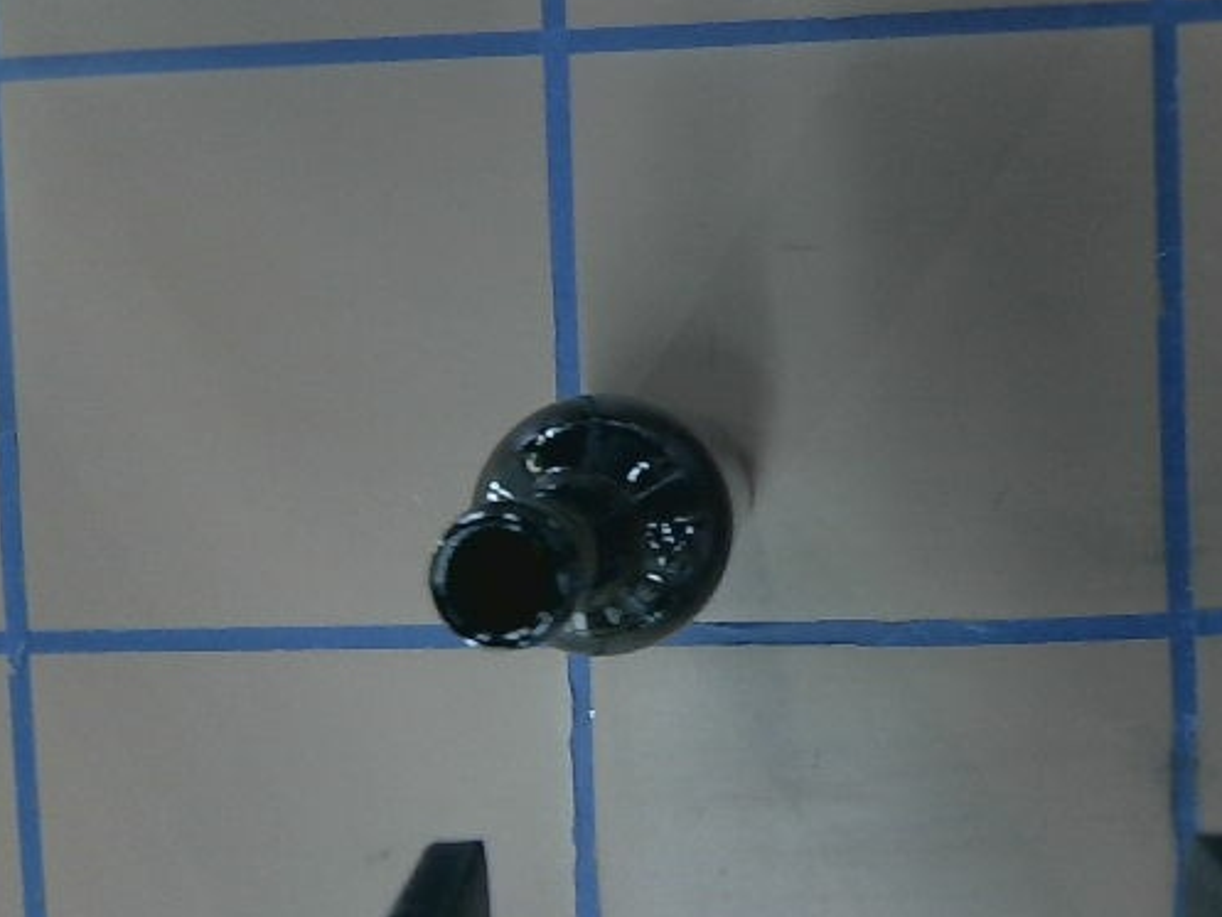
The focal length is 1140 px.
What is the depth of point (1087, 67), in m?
0.45
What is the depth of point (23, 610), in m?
0.48
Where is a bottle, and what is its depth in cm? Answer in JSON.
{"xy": [593, 537], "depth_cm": 24.5}
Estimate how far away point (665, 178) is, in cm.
45.9
